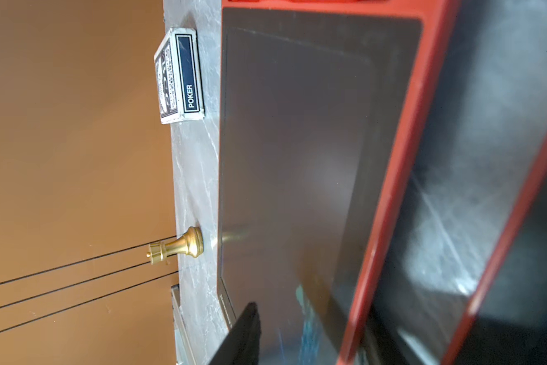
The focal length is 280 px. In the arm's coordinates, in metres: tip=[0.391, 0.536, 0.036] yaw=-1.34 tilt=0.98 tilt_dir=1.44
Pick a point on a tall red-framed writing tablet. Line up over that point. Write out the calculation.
Tall red-framed writing tablet: at (307, 153)
Spot straight below the gripper: (327, 309)
Gap right in the image: about -0.013 m
Gap up in the image: about 0.050 m
Image right, in the arm's axes = (cos(yaw), sin(yaw)) = (cos(-1.34), sin(-1.34)) = (0.229, -0.973)
Image up, in the arm's axes = (-sin(yaw), cos(yaw)) = (0.973, 0.229)
Move = gap right * image right + gap up * image up = -0.013 * (0.229, -0.973) + 0.050 * (0.973, 0.229) = (0.046, 0.024) m
Target = tip + move = (0.391, 0.536) + (0.046, 0.024) = (0.437, 0.560) m
Distance to move = sqrt(0.046^2 + 0.024^2) = 0.052 m
Lined up already (within 0.02 m)? 0.052 >= 0.02, so no
